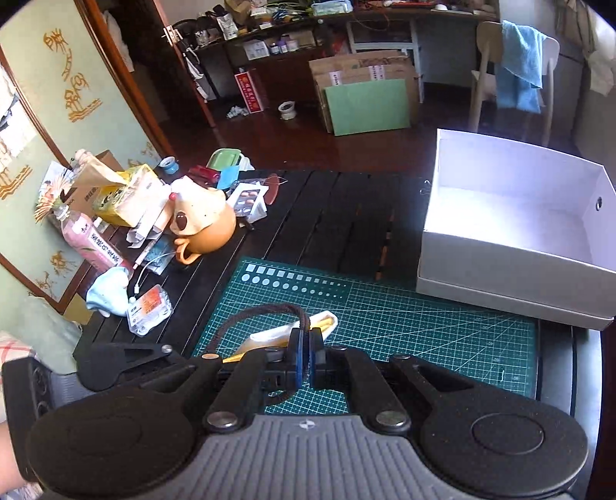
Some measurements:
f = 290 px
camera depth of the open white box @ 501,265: 23.1 centimetres
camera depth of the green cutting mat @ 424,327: 31.3 centimetres
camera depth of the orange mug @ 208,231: 43.1 centimetres
